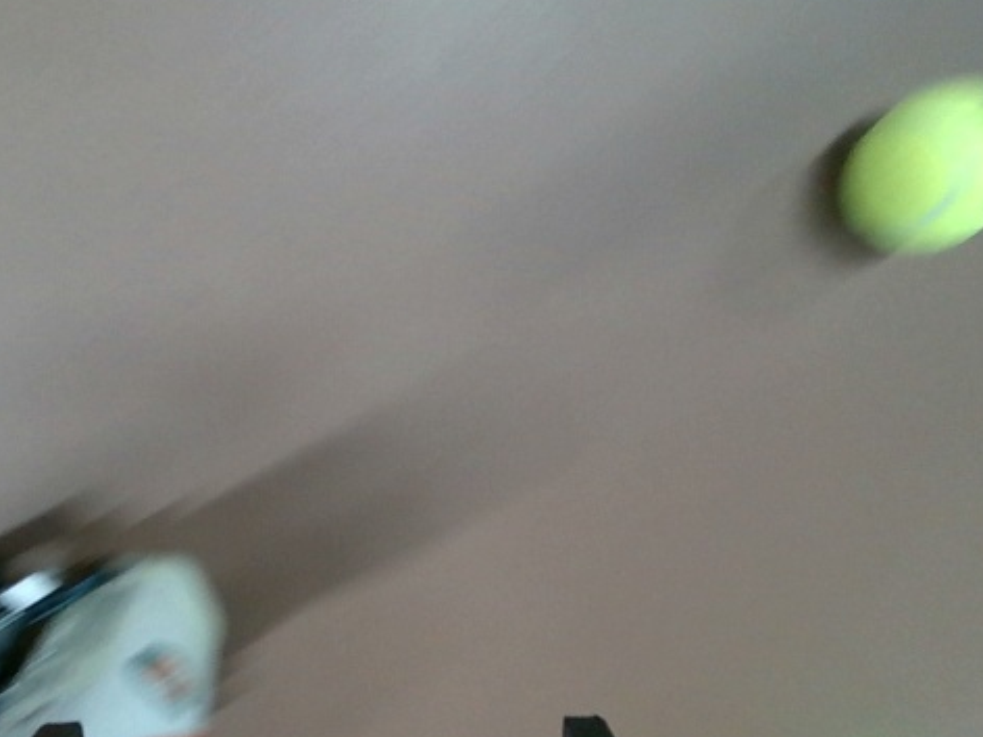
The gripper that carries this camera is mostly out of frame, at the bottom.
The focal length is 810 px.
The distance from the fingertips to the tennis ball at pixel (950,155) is 36 centimeters.
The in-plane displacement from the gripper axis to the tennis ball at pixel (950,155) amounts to 26 centimeters right and 16 centimeters up.
